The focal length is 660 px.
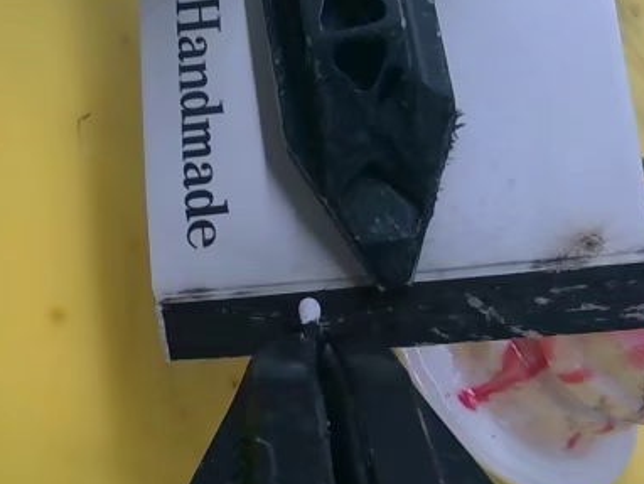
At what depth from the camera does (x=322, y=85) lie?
106mm

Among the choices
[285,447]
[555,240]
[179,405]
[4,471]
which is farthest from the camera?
[179,405]

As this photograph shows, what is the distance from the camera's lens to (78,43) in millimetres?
213

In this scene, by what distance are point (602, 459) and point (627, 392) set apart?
0.184 feet

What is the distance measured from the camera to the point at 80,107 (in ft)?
0.656

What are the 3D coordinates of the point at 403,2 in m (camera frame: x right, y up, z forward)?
(0.013, 0.037, 0.107)

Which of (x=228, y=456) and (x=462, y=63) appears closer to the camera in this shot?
(x=228, y=456)

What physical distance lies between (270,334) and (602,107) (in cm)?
6.6

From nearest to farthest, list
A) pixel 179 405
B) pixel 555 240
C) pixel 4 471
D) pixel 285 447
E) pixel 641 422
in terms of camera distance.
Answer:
1. pixel 285 447
2. pixel 555 240
3. pixel 4 471
4. pixel 179 405
5. pixel 641 422

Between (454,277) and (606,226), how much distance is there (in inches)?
0.97

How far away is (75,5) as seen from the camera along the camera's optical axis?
0.221 meters

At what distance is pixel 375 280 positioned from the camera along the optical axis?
0.108 meters

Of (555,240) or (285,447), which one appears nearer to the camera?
(285,447)

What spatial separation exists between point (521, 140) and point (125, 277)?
113 millimetres

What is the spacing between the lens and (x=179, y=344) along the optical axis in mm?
115

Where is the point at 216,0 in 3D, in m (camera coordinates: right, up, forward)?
(-0.020, 0.045, 0.124)

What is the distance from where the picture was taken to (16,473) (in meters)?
0.140

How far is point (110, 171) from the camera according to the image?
7.62 inches

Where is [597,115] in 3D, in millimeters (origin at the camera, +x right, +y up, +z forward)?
(44, 20, 112)

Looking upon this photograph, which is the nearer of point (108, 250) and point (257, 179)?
point (257, 179)

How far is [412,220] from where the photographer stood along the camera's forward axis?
0.350 ft

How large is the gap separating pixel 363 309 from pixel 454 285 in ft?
0.050

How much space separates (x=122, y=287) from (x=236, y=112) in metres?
0.079
